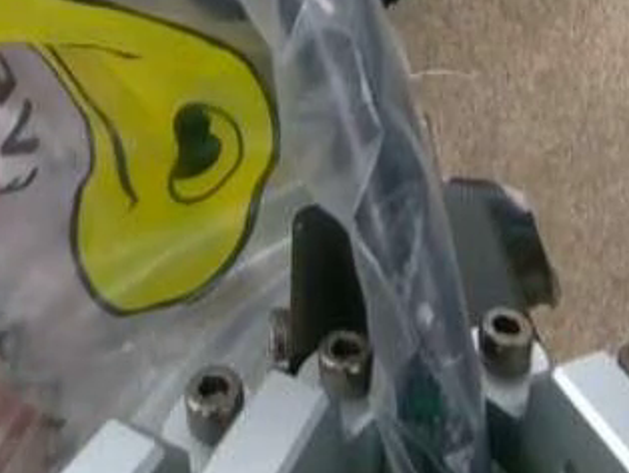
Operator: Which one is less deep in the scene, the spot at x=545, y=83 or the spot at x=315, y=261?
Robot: spot at x=315, y=261
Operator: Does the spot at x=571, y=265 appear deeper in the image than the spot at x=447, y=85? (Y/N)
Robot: N
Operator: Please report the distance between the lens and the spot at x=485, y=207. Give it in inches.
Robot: 4.7
